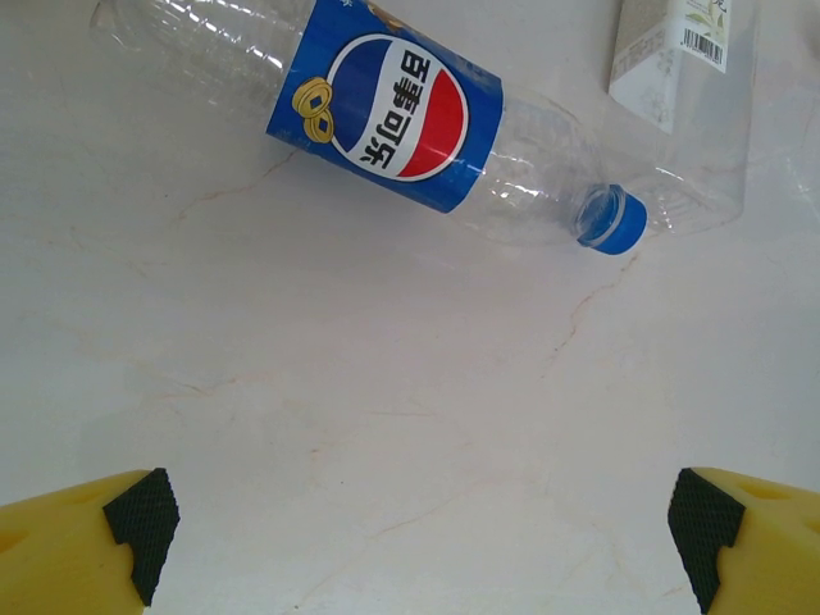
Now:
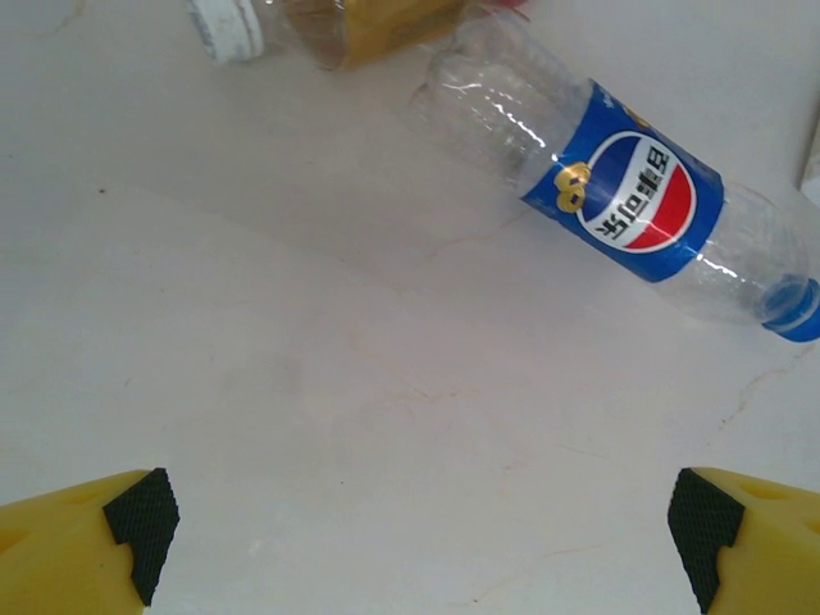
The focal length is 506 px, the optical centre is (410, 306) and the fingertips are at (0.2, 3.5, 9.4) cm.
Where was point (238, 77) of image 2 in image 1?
out of view
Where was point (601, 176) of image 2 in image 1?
[349, 92]
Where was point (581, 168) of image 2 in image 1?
[319, 85]
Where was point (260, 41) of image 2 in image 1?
out of view
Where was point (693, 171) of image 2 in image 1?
[463, 76]
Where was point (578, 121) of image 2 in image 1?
[303, 24]
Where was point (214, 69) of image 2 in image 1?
out of view
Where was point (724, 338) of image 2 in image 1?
[548, 263]
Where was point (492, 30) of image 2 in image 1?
out of view
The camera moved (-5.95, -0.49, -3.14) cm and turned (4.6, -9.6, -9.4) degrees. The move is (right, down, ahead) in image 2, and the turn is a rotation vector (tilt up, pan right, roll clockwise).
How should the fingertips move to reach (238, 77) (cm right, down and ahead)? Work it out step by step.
Same point in image 1: out of view, so can't triangulate
Depth by eye ≈ 22.0 cm
Right of the camera ≈ -7.6 cm
Down from the camera ≈ -10.1 cm
Offset = (right, down, depth) − fingertips = (-7.6, -10.1, 22.0) − (0.2, 3.5, 9.4) = (-7.8, -13.6, 12.6) cm
Would the fingertips close on that exact spot? no
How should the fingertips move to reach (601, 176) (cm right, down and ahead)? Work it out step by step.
Same point in image 1: (349, 92)
Lens distortion: small
Corrected for the turn = (349, 92) rotated by (-4.6, 9.6, 9.4) degrees = (466, 138)
Shift in x = 466 − 601 = -135 px
Pixels from centre = 466 − 410 = 56 px
Depth = (focal length × move right − pixels from centre × move ahead) ÷ shift = (506 × (-5.95) − 56 × (-3.14)) ÷ (-135) = (-3010.7 − (-175.84)) ÷ (-135) = -2834.86 ÷ (-135) = 21.0 cm
Right of the camera = (x − centre x) × depth ÷ focal length = (601 − 410) × 21.0 ÷ 506 = 7.9 cm
Down from the camera = (y − centre y) × depth ÷ focal length = (176 − 306) × 21.0 ÷ 506 = -5.4 cm
Offset = (right, down, depth) − fingertips = (7.9, -5.4, 21.0) − (0.2, 3.5, 9.4) = (7.7, -8.9, 11.6) cm
Would the fingertips close on that exact spot? no
